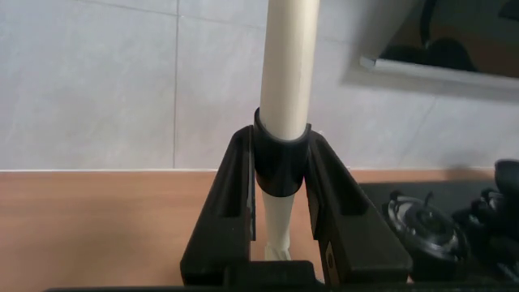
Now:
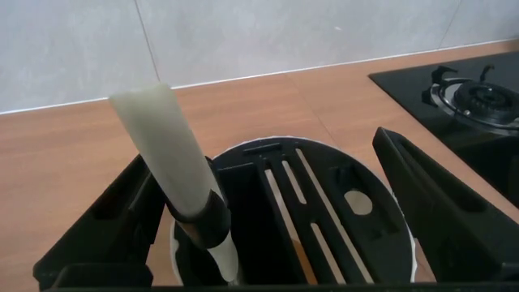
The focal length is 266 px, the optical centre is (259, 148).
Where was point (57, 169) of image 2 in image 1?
[83, 237]
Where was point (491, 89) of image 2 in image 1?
[431, 214]
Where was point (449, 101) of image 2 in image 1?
[401, 218]
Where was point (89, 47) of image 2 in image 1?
[127, 131]
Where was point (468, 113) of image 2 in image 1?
[414, 231]
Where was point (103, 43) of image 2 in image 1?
[139, 130]
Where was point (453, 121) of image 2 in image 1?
[403, 237]
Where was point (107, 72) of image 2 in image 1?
[134, 150]
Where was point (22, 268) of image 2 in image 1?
out of view
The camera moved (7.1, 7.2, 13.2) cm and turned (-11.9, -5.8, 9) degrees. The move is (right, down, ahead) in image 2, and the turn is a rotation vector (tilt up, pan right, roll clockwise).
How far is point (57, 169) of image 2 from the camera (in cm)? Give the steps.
Match in image 1: (83, 237)
Lens distortion: small
With the camera's turn undone = (83, 237) rotated by (11.9, 5.8, -9) degrees = (137, 197)
Disparity in x = 137 - 57 = 80 px
Pixels from centre = 137 - 259 = -122 px
Depth = (focal length · move right - pixels from centre · move ahead) / disparity = (266 · 7.1 - (-122) · 13.2) / 80 = (1888.6 - (-1610.4)) / 80 = 3499 / 80 = 43.7 cm
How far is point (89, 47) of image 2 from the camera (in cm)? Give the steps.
Match in image 1: (127, 131)
Lens distortion: small
With the camera's turn undone = (127, 131) rotated by (11.9, 5.8, -9) degrees = (151, 95)
Disparity in x = 151 - 89 = 62 px
Pixels from centre = 151 - 259 = -108 px
Depth = (focal length · move right - pixels from centre · move ahead) / disparity = (266 · 7.1 - (-108) · 13.2) / 62 = (1888.6 - (-1425.6)) / 62 = 3314.2 / 62 = 53.5 cm
